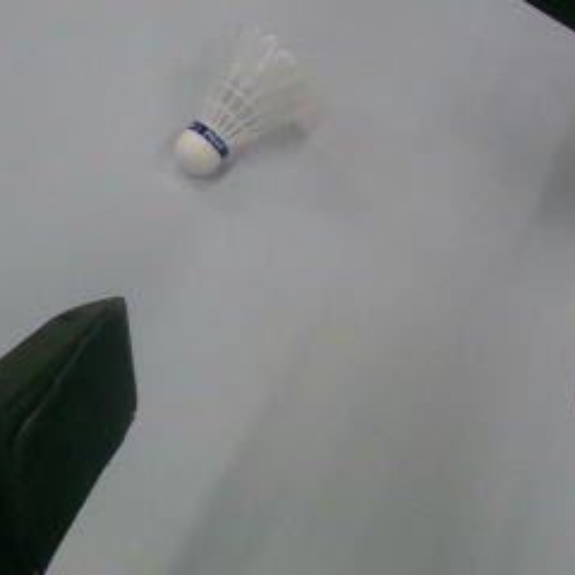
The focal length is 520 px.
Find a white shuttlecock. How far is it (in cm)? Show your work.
Position in the image: (255, 101)
Edges: (216, 169), (282, 49)
Apparent size = sqrt((282 - 216)**2 + (169 - 49)**2) = 137 px
Actual size ~ 7.3 cm
Distance from the camera = focal length * actual size / apparent size = 520 * 7.3 / 137 = 27.7 cm
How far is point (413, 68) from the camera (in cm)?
37.8
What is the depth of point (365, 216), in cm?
31.5
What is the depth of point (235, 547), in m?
0.23
